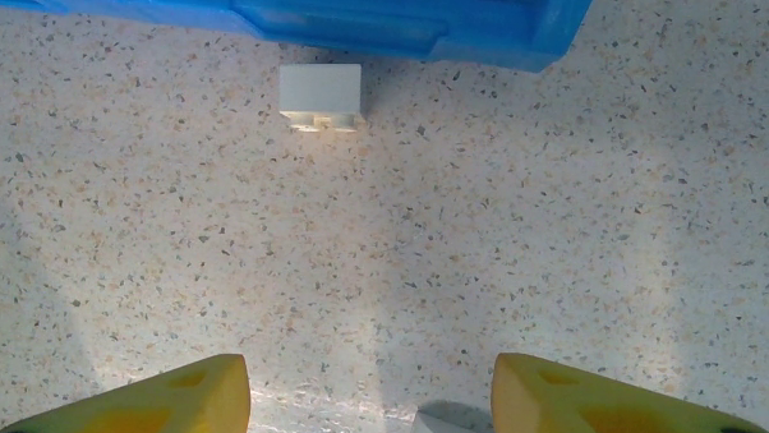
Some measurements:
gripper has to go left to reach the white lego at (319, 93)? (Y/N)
Y.
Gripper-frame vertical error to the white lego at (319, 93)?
0.022m up.
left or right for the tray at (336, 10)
Left.
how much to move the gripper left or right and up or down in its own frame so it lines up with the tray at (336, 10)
0.010m left, then 0.053m up.
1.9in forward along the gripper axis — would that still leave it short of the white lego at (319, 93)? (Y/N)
Y.
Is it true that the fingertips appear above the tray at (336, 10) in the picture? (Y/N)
N.
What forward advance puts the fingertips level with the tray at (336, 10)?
Approximately 0.109m.
